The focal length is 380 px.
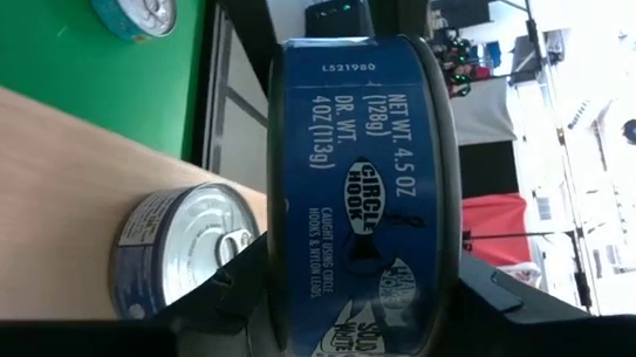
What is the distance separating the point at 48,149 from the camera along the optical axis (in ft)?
0.518

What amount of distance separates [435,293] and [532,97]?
15.788ft

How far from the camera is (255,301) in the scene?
2.50 inches

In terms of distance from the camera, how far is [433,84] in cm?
7.3

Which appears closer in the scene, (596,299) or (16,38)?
(16,38)

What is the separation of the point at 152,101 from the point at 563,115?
4.554 metres

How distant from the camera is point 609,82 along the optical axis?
3802mm

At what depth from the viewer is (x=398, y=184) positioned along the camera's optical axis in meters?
0.068

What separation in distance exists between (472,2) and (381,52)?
464.7 cm

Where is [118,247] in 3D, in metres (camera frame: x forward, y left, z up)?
(0.177, 0.093, -0.032)

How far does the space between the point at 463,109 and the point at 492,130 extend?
425 mm

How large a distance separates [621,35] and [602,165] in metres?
1.297

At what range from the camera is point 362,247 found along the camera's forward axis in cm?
6.9

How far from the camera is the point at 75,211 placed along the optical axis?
16.6 centimetres

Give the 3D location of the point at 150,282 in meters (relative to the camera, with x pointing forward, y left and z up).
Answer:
(0.166, 0.073, -0.046)

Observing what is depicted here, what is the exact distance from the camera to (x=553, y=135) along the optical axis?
4074 mm

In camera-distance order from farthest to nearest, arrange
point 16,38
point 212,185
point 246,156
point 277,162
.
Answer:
point 246,156 > point 16,38 > point 212,185 > point 277,162

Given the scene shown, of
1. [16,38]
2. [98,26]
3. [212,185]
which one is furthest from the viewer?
[98,26]

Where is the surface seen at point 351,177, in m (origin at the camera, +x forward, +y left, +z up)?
(0.068, -0.006, 0.000)

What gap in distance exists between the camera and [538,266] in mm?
3984

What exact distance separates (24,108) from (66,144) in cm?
2.1

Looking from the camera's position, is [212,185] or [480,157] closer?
[212,185]

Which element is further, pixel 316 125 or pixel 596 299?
pixel 596 299
